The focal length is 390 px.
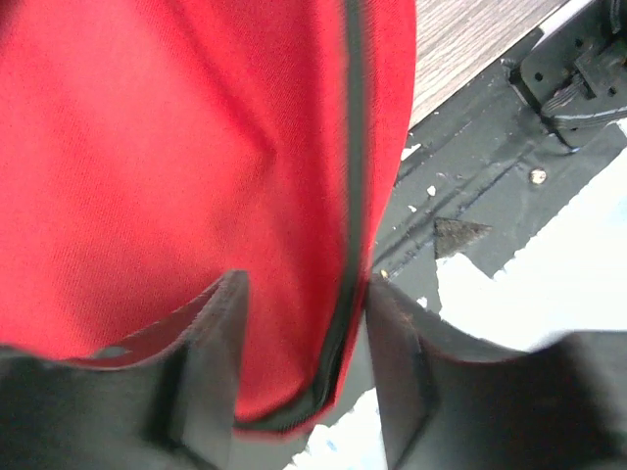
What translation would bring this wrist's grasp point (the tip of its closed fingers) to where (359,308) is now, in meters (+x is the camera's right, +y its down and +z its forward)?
(0.022, 0.012, 0.013)

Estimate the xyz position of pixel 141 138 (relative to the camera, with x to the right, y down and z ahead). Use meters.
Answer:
(-0.082, -0.047, 0.181)

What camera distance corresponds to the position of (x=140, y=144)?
0.181 metres

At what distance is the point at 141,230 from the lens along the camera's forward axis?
179mm

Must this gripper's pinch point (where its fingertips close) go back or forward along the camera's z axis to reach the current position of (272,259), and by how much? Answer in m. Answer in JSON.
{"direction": "forward", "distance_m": 0.034}

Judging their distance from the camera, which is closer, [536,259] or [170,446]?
[170,446]

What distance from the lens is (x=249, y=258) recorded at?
185mm

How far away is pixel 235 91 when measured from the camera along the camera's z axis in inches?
7.00

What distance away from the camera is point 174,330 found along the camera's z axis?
0.296ft

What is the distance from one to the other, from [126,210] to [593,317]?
0.293 metres

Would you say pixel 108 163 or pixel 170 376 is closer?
pixel 170 376

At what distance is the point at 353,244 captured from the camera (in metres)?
0.167

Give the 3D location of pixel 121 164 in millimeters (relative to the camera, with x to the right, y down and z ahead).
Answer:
(-90, -34, 179)

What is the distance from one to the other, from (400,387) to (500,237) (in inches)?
6.99

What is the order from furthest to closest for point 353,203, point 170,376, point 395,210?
point 395,210 > point 353,203 > point 170,376

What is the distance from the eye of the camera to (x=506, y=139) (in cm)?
24.9

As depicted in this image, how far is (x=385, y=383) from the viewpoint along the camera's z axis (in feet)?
0.389

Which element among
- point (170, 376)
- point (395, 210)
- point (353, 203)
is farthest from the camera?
point (395, 210)

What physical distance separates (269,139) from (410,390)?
130 millimetres

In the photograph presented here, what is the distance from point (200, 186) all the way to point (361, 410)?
6.13 inches

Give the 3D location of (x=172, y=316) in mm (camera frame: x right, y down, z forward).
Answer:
(-37, 21, 100)

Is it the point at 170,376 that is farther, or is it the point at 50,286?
the point at 50,286

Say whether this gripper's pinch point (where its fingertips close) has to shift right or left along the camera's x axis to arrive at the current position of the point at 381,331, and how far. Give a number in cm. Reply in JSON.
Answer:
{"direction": "right", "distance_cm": 2.5}

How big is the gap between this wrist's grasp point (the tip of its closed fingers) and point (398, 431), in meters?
0.063

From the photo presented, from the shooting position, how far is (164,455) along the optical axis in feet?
0.235

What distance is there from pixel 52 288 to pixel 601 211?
1.077ft

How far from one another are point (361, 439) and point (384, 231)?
0.123 meters
